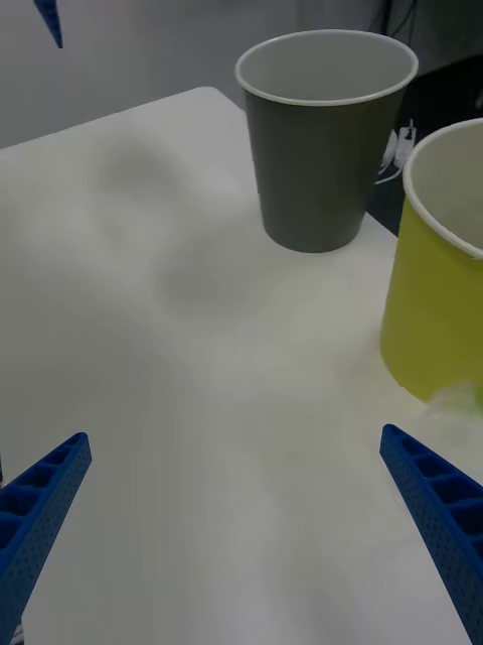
Q: the depth at the point at x=258, y=220, in centimeters? No need to be exact.
A: 65 cm
Q: the depth at the point at x=74, y=187, in centimeters? No need to be exact.
A: 75 cm
Q: the depth at the point at x=189, y=585, in centimeters? No need to be exact.
A: 35 cm
Q: the depth at the point at x=467, y=105, in centimeters? No need to be exact.
A: 226 cm
